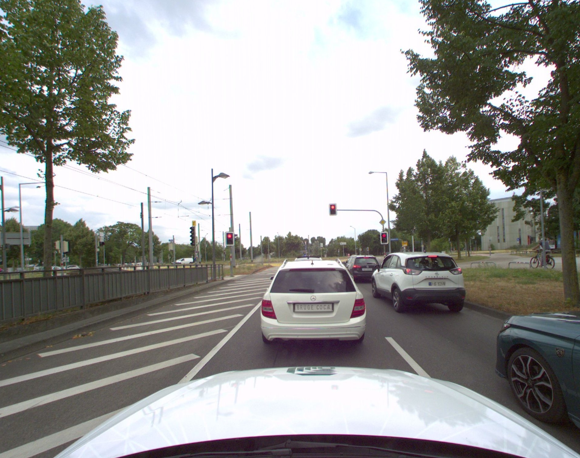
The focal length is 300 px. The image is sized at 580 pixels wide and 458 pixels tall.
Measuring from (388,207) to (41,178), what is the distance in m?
27.8

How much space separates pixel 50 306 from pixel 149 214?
1050 inches

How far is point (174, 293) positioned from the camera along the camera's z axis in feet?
36.6

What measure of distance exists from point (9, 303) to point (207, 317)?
11.8 feet

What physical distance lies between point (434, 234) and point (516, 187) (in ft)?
85.1

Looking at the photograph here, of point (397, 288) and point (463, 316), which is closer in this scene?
point (463, 316)

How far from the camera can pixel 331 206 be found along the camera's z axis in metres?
24.3

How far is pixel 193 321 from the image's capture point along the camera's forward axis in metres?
6.96

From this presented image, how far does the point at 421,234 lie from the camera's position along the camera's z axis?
32.1m

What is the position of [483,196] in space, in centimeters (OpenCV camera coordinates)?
(2461, -398, 3674)

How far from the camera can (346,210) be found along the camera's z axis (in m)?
24.3

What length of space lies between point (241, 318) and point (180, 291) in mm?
5659

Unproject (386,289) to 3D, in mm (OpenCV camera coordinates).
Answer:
(2841, 1778, 8430)

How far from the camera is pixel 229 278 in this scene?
19.6 metres

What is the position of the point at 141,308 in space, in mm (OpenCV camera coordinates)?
(-4064, 2176, 8260)

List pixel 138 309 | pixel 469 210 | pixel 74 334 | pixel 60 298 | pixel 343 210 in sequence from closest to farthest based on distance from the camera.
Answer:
pixel 74 334
pixel 60 298
pixel 138 309
pixel 343 210
pixel 469 210

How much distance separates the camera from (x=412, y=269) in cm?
728

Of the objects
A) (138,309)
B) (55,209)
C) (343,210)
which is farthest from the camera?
(343,210)

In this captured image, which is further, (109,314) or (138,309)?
(138,309)

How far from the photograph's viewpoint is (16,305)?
219 inches

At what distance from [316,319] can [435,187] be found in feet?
102

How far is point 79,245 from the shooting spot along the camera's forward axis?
70.7 meters
